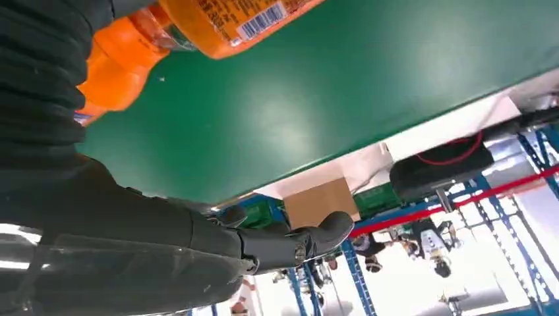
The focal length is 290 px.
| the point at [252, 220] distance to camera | 97 in |
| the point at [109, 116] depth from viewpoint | 12 in |
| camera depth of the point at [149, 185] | 20 in |
